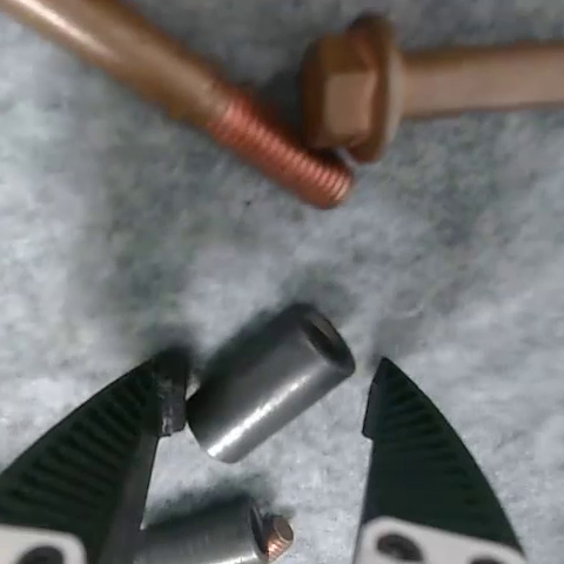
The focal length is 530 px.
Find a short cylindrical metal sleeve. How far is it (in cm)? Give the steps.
Position in the image: (268, 381)
Edge pixels: (193, 433), (333, 328)
Apparent size = sqrt((333 - 193)^2 + (433 - 328)^2) = 175 px
True size: about 3.7 cm
Depth = focal length * true size / apparent size = 530 * 3.7 / 175 = 11.2 cm
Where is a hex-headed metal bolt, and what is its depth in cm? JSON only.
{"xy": [150, 73], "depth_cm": 7.6}
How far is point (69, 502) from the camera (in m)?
0.085
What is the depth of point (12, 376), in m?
0.118
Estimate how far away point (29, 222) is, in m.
0.098
